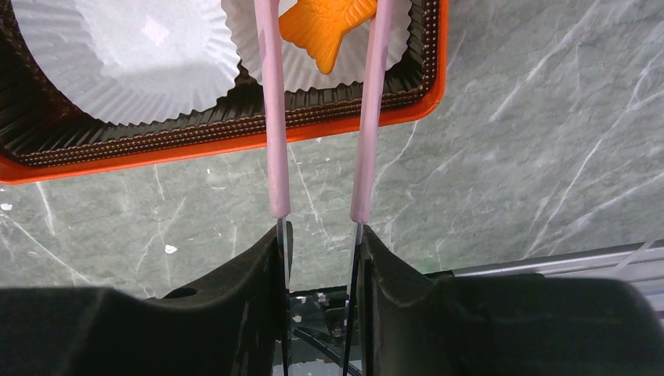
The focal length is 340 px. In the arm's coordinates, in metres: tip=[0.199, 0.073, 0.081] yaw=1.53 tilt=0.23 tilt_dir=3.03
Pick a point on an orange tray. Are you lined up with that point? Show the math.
Orange tray: at (59, 144)
Spot straight below the gripper: (327, 143)
Error right in the picture ≈ -0.121 m
Error up in the picture ≈ 0.028 m
Picture right, in the arm's axes = (cos(yaw), sin(yaw)) = (cos(1.53), sin(1.53)) = (0.041, 0.999)
Picture up, in the arm's axes = (-sin(yaw), cos(yaw)) = (-0.999, 0.041)
Move = error right * picture right + error up * picture up = -0.121 * (0.041, 0.999) + 0.028 * (-0.999, 0.041) = (-0.033, -0.120) m
Target = tip + move = (0.199, 0.073) + (-0.033, -0.120) = (0.166, -0.047) m
Distance to move = sqrt((-0.033)^2 + (-0.120)^2) = 0.124 m
Lined up (within 0.02 m)? 0.124 >= 0.02, so no
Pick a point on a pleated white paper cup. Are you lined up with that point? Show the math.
Pleated white paper cup: at (137, 58)
Spot straight below the gripper: (327, 143)
Error right in the picture ≈ -0.092 m
Error up in the picture ≈ 0.056 m
Picture right, in the arm's axes = (cos(yaw), sin(yaw)) = (cos(1.53), sin(1.53)) = (0.041, 0.999)
Picture up, in the arm's axes = (-sin(yaw), cos(yaw)) = (-0.999, 0.041)
Move = error right * picture right + error up * picture up = -0.092 * (0.041, 0.999) + 0.056 * (-0.999, 0.041) = (-0.060, -0.090) m
Target = tip + move = (0.199, 0.073) + (-0.060, -0.090) = (0.139, -0.017) m
Distance to move = sqrt((-0.060)^2 + (-0.090)^2) = 0.108 m
Lined up (within 0.02 m)? 0.108 >= 0.02, so no
